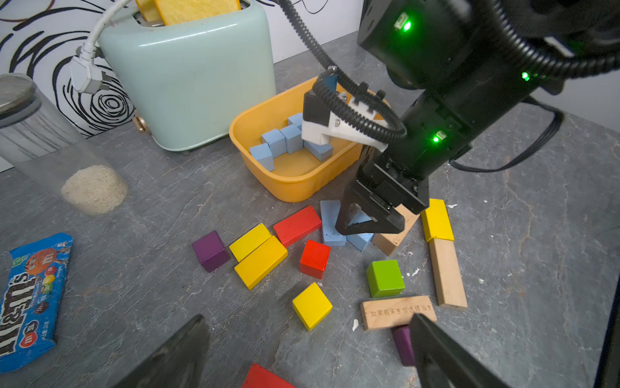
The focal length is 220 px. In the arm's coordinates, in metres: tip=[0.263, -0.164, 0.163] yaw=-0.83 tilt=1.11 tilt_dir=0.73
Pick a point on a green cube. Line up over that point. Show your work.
Green cube: pixel (386, 283)
Spot straight below the gripper: (304, 347)
Gap right in the picture ≈ 0.086 m
Gap up in the picture ≈ 0.051 m
Picture right, in the arm's axes = (cos(yaw), sin(yaw)) = (cos(-0.83), sin(-0.83)) = (0.675, -0.738)
Picture up, in the arm's axes = (-sin(yaw), cos(yaw)) = (0.738, 0.675)
Move = gap right × picture right + gap up × picture up = 0.086 × (0.675, -0.738) + 0.051 × (0.738, 0.675) = (0.096, -0.029) m
New position = tip + move = (0.263, -0.164) + (0.096, -0.029) = (0.359, -0.193) m
Length of the move = √(0.096² + (-0.029)²) = 0.100 m
Already lined up (within 0.02 m)? 0.100 ≥ 0.02, so no
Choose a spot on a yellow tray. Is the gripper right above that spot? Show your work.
Yellow tray: pixel (295, 167)
Spot straight below the gripper: (304, 347)
Gap right in the picture ≈ -0.016 m
Gap up in the picture ≈ 0.234 m
Picture right, in the arm's axes = (cos(yaw), sin(yaw)) = (cos(-0.83), sin(-0.83)) = (0.675, -0.738)
Picture up, in the arm's axes = (-sin(yaw), cos(yaw)) = (0.738, 0.675)
Move = gap right × picture right + gap up × picture up = -0.016 × (0.675, -0.738) + 0.234 × (0.738, 0.675) = (0.162, 0.170) m
New position = tip + move = (0.263, -0.164) + (0.162, 0.170) = (0.425, 0.006) m
Length of the move = √(0.162² + 0.170²) = 0.235 m
Lined up (within 0.02 m)? 0.235 ≥ 0.02, so no
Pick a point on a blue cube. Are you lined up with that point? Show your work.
Blue cube: pixel (291, 132)
Spot straight below the gripper: (304, 347)
Gap right in the picture ≈ -0.024 m
Gap up in the picture ≈ 0.279 m
Picture right, in the arm's axes = (cos(yaw), sin(yaw)) = (cos(-0.83), sin(-0.83)) = (0.675, -0.738)
Picture up, in the arm's axes = (-sin(yaw), cos(yaw)) = (0.738, 0.675)
Move = gap right × picture right + gap up × picture up = -0.024 × (0.675, -0.738) + 0.279 × (0.738, 0.675) = (0.190, 0.206) m
New position = tip + move = (0.263, -0.164) + (0.190, 0.206) = (0.453, 0.042) m
Length of the move = √(0.190² + 0.206²) = 0.280 m
Lined up (within 0.02 m)? 0.280 ≥ 0.02, so no
